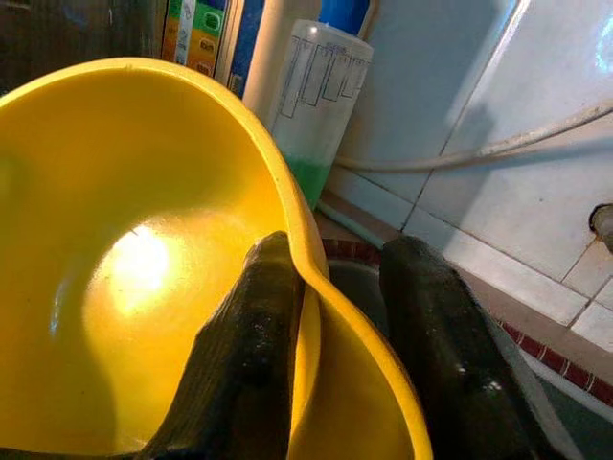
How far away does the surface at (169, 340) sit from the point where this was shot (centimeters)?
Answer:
It's 13.2cm away.
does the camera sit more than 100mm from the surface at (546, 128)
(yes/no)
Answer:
Yes.
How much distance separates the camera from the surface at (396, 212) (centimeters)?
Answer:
It's roughly 44.3cm from the lens.
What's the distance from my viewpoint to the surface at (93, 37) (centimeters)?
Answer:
The camera is 33.6cm from the surface at (93, 37).
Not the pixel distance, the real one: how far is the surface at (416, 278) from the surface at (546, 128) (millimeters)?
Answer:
Looks like 330mm.
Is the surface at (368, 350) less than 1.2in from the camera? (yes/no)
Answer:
No.
